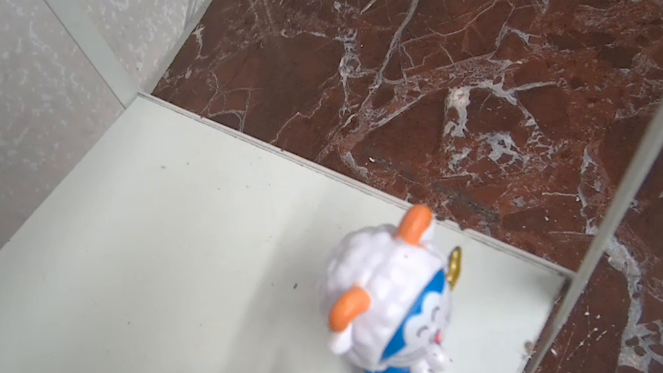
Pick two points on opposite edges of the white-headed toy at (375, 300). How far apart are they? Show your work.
Physical size ~ 2.6 cm
Opposite edges: (331, 304), (449, 294)
Size in pixels = sqrt((449 - 331)**2 + (304 - 294)**2) = 118 px
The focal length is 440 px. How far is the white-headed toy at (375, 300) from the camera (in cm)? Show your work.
Depth = focal length * physical size / size in pixels = 440 * 2.6 / 118 = 9.7 cm
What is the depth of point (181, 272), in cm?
16.2
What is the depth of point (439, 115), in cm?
36.3
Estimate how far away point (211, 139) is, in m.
0.19
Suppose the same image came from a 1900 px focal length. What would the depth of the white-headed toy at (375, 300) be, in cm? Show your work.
Depth = focal length * physical size / size in pixels = 1900 * 2.6 / 118 = 41.9 cm
